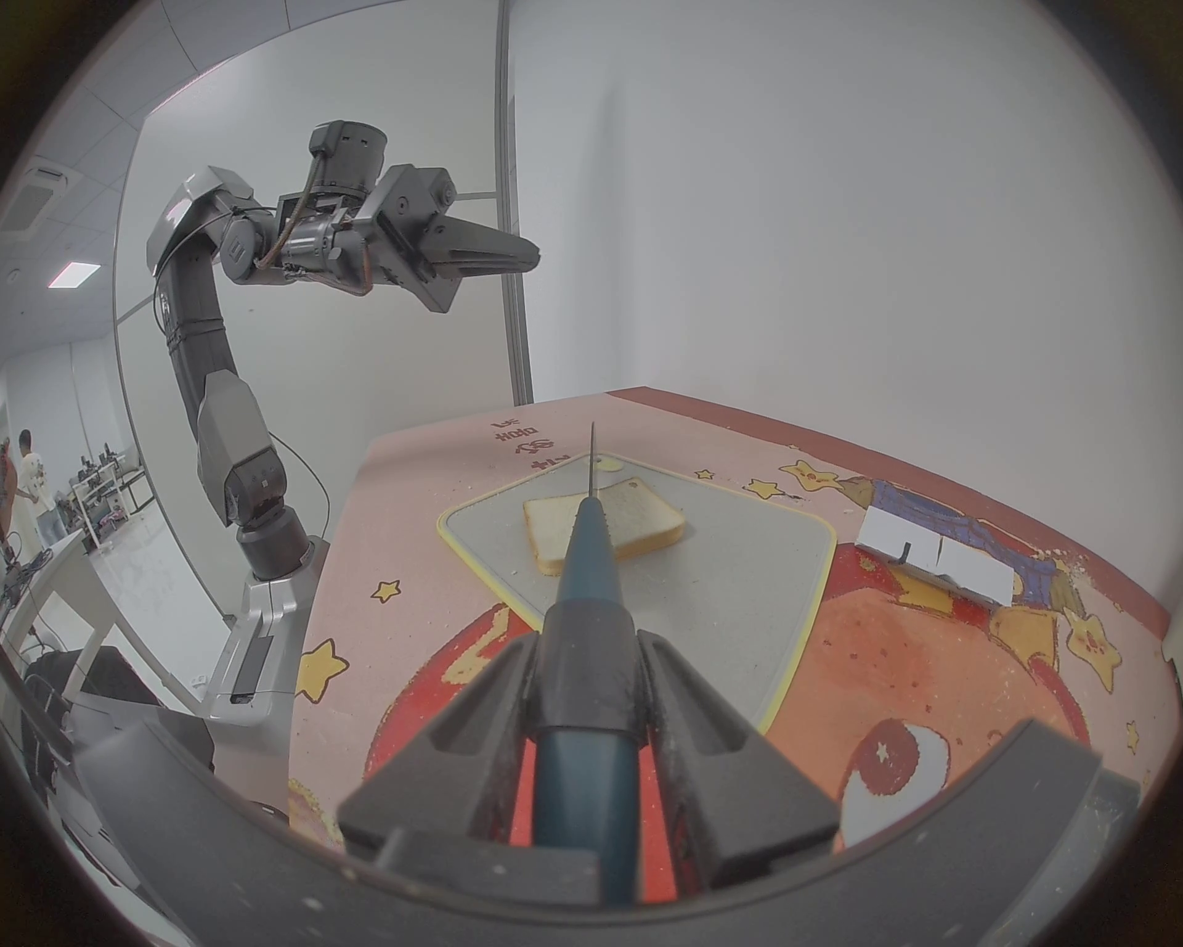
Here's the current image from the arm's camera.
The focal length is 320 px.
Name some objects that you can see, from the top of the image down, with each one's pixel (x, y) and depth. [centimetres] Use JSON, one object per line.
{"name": "bread slice", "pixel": [639, 521], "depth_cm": 21.6}
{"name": "gray cutting board", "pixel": [739, 595], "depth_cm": 16.1}

